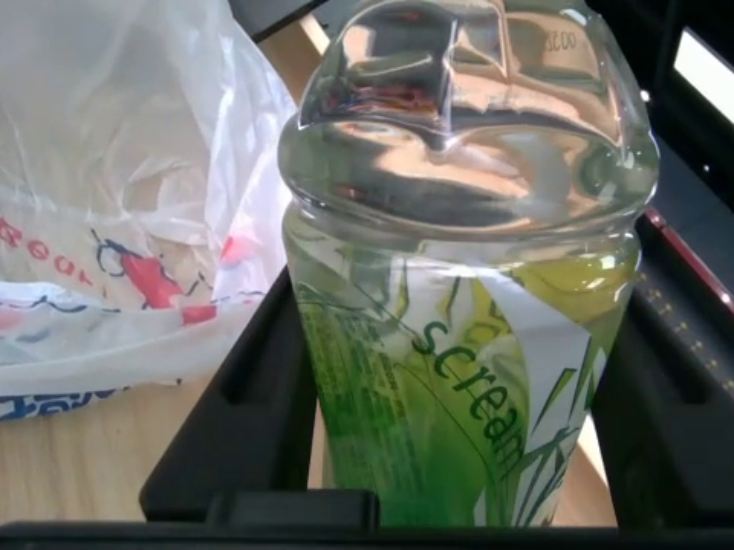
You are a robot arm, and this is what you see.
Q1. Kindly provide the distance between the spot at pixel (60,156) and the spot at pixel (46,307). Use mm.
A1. They're about 196 mm apart.

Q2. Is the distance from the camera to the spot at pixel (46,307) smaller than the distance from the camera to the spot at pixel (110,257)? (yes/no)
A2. Yes

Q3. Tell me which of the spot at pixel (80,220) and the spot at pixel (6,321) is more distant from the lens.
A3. The spot at pixel (80,220), I'd say.

